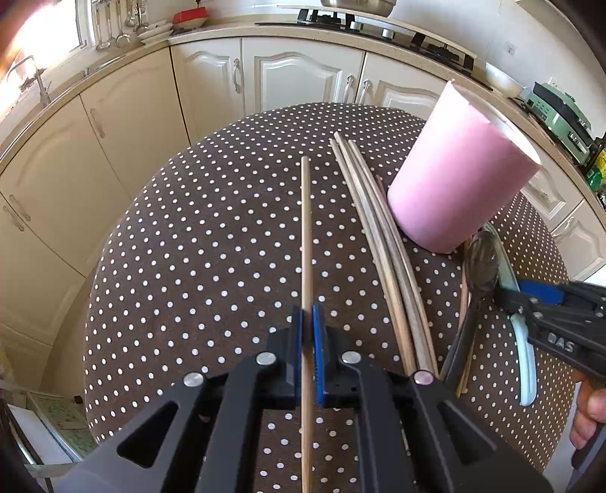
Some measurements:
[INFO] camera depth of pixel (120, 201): 79.6cm
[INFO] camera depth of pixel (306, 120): 25.0cm
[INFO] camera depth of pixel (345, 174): 19.7cm
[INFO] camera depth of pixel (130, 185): 81.5cm
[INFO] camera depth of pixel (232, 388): 6.2cm
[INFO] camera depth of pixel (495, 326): 14.0cm
